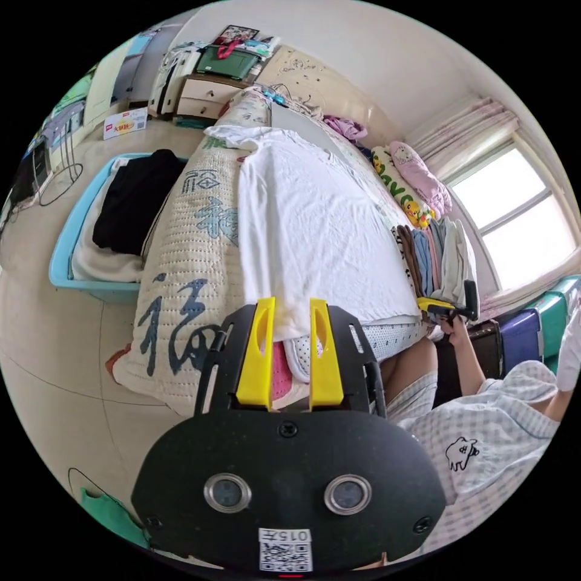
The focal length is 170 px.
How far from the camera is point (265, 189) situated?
252mm

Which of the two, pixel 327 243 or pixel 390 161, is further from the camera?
pixel 390 161

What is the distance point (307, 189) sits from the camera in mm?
314

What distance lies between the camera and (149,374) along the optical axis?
0.383 feet

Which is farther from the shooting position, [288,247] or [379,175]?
[379,175]

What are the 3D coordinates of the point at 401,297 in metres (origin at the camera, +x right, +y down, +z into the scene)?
(0.266, 0.001, 0.368)

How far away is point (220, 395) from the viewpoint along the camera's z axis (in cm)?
6.0

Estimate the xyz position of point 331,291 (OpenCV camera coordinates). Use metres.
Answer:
(0.054, -0.008, 0.234)

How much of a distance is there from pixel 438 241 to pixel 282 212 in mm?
638

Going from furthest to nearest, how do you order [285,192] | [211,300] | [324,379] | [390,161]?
[390,161]
[285,192]
[211,300]
[324,379]

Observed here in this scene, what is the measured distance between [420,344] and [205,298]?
0.564m

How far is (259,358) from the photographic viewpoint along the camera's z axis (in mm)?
77

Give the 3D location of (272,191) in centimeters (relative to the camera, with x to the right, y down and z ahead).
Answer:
(-3.6, -17.8, 25.4)

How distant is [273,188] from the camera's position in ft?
0.848

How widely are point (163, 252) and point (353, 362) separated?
20.9cm

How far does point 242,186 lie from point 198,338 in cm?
23.0

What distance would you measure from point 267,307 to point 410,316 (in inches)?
16.36

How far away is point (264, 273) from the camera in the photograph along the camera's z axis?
18.7cm

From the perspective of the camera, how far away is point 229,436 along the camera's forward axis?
4.2 centimetres

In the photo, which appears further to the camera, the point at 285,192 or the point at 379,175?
the point at 379,175

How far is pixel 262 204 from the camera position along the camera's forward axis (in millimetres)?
234

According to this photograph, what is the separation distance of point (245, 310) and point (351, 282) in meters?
0.208

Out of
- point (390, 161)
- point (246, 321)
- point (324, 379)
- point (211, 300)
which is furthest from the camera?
point (390, 161)
